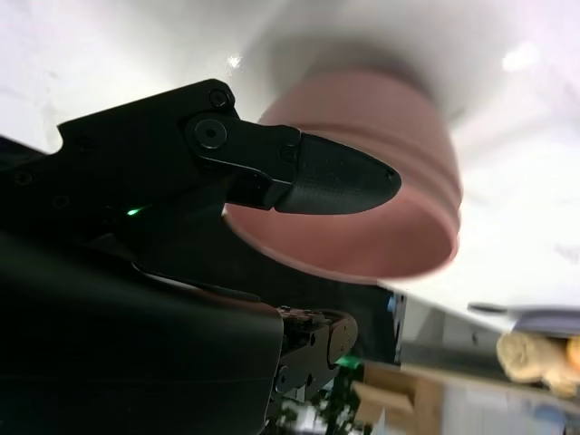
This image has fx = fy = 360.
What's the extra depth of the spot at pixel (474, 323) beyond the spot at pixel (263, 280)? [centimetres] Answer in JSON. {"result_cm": 70.2}
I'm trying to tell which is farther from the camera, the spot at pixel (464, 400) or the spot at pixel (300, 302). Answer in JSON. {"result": "spot at pixel (464, 400)"}
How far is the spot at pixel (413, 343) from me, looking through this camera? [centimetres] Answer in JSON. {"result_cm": 178.2}
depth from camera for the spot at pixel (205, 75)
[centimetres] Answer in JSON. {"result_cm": 22.3}
